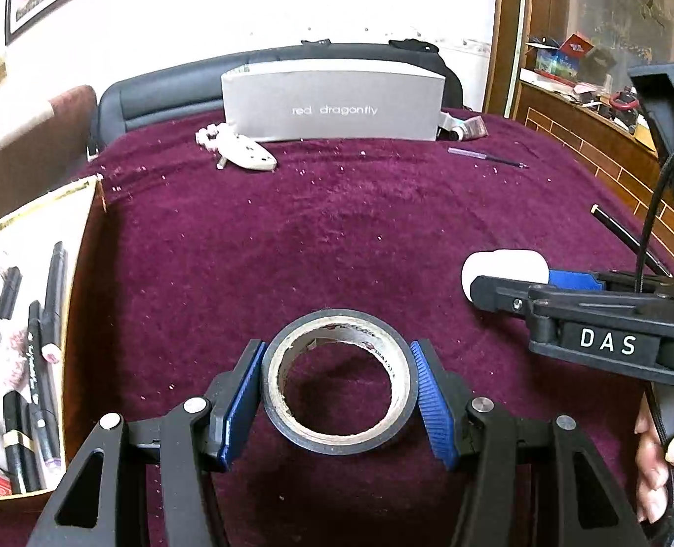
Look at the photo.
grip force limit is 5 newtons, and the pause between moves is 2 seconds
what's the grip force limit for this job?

5 newtons

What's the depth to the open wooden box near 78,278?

0.148 m

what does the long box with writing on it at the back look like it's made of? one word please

cardboard

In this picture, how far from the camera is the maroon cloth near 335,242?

0.225 m

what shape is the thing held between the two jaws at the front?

a round ring

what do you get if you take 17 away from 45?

45 minus 17 is 28.

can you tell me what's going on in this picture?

a gripper with blue pads is holding a roll of tape over a table covered in purple cloth, with a box, some pens and another gripper arm around it.

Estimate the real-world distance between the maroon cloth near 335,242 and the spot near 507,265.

0.123 m

